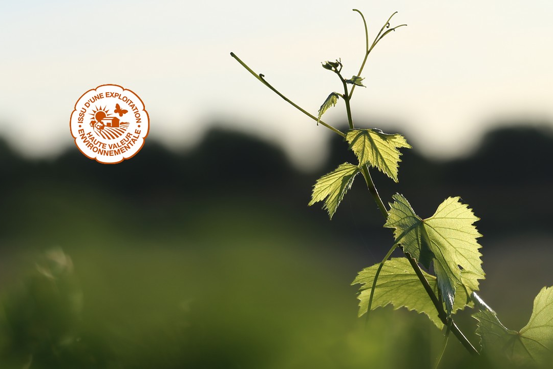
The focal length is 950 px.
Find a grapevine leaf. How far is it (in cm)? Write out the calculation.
Position in the image: (401, 289)
Edge pixels: (355, 278), (467, 305)
Apparent size = √((467 − 355)² + (305 − 278)²) = 115 px
Actual size ≈ 9.1 cm
Depth = focal length × actual size ÷ apparent size = 950 × 9.1 ÷ 115 = 75.2 cm
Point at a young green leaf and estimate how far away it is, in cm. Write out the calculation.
Position in the image: (441, 242)
Edge pixels: (396, 193), (478, 289)
Apparent size = √((478 − 396)² + (289 − 193)²) = 126 px
Actual size ≈ 9.5 cm
Depth = focal length × actual size ÷ apparent size = 950 × 9.5 ÷ 126 = 71.6 cm
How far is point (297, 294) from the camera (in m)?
0.42
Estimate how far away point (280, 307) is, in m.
0.41
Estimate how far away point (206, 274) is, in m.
0.42
